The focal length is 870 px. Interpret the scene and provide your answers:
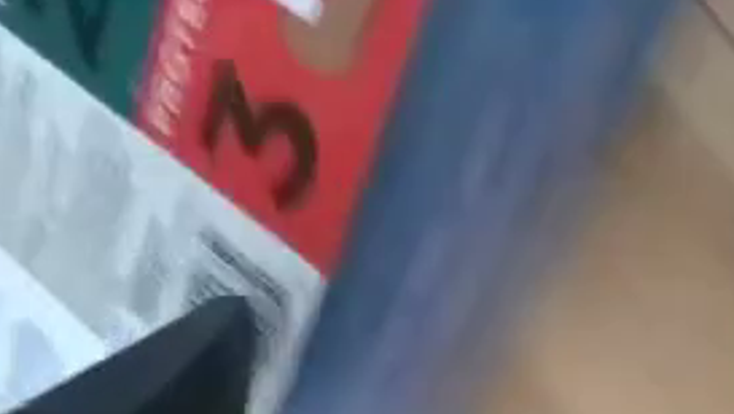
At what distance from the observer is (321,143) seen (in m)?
0.10

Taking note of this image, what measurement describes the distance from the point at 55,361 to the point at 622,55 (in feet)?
0.33

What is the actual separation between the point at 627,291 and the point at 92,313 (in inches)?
3.22

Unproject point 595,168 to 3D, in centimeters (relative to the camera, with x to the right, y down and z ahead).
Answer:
(3.5, -0.6, 13.0)

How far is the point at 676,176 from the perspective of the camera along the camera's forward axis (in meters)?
0.12

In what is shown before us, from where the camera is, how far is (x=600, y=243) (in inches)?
5.22

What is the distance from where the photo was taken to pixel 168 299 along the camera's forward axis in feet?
0.41

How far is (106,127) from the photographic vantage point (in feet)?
0.40

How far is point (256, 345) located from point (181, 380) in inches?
1.24

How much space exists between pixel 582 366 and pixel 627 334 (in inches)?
0.41

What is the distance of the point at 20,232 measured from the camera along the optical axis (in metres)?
0.14

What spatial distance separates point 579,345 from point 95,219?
0.251 ft

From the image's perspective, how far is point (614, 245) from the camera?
13.1 cm

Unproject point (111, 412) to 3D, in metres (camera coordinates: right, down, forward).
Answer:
(-0.021, 0.017, 0.075)

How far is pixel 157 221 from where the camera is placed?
0.398 feet

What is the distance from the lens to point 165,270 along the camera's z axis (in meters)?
0.12

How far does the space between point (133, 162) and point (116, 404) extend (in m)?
0.05

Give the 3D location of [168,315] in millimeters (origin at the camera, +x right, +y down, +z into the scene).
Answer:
(-27, 15, 126)
